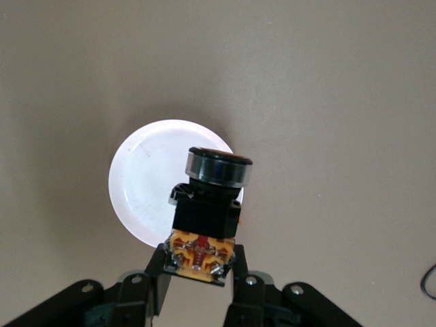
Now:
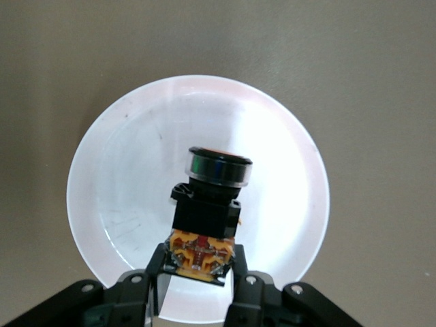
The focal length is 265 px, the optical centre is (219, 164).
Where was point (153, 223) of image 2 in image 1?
[156, 203]
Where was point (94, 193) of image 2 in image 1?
[123, 194]
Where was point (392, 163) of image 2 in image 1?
[277, 139]
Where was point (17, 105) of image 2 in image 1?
[77, 160]
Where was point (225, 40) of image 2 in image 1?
[167, 101]
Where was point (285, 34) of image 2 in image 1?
[195, 90]
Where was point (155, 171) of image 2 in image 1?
[150, 175]
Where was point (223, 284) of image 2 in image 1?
moved
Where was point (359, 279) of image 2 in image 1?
[283, 210]
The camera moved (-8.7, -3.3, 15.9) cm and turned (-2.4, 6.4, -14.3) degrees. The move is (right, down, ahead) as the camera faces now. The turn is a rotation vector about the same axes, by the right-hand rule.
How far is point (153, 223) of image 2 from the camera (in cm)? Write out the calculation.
Same point in image 1: (156, 203)
Lens distortion: small
With the camera's turn undone = (156, 203) rotated by (2.4, -6.4, 14.3) degrees = (118, 172)
Disparity in y = 172 − 223 = -51 px
Pixels from centre = 172 − 164 = 8 px
Depth = (focal length × move down − pixels from centre × move ahead) ÷ disparity = (265 × (-3.3) − 8 × 15.9) ÷ (-51) = (-874.5 − 127.2) ÷ (-51) = -1001.7 ÷ (-51) = 19.6 cm
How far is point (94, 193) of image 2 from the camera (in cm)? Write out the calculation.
Same point in image 1: (123, 194)
Lens distortion: small
With the camera's turn undone = (123, 194) rotated by (2.4, -6.4, 14.3) degrees = (85, 155)
Disparity in y = 155 − 193 = -38 px
Pixels from centre = 155 − 164 = -9 px
Depth = (focal length × move down − pixels from centre × move ahead) ÷ disparity = (265 × (-3.3) − (-9) × 15.9) ÷ (-38) = (-874.5 − (-143.1)) ÷ (-38) = -731.4 ÷ (-38) = 19.2 cm
